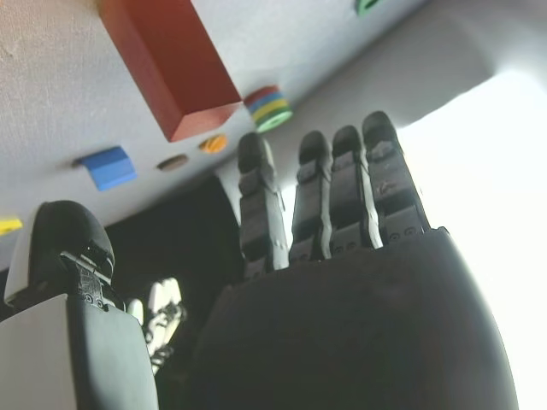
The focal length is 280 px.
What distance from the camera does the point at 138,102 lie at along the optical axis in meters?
0.20

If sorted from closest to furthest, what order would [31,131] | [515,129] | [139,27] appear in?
[139,27] < [31,131] < [515,129]

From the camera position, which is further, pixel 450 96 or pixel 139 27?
pixel 450 96

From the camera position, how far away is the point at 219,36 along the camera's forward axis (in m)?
0.18

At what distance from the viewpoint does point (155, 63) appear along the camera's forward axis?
4.10 inches

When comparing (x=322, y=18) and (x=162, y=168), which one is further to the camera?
(x=162, y=168)

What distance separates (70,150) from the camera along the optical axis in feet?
0.73

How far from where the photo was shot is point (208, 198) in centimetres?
89.6

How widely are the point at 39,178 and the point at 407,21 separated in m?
0.41

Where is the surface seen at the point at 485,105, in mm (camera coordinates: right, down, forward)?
(212, -124, 307)

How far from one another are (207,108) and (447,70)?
31.3 centimetres

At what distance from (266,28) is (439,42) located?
0.726 feet

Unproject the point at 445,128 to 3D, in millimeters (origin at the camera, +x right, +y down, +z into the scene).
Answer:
(189, -110, 346)

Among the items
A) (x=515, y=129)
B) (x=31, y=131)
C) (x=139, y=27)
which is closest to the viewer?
(x=139, y=27)

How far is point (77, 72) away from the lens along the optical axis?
0.14 m

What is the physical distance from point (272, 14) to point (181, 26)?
9.5 centimetres

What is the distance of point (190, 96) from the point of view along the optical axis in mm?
109

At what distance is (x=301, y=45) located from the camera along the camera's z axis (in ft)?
0.83

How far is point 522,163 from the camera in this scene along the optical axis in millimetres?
311

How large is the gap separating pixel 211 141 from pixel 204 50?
295 mm

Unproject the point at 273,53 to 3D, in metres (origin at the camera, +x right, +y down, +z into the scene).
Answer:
(-0.016, -0.139, 0.238)

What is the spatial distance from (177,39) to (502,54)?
1.034ft

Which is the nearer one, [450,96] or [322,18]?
[322,18]
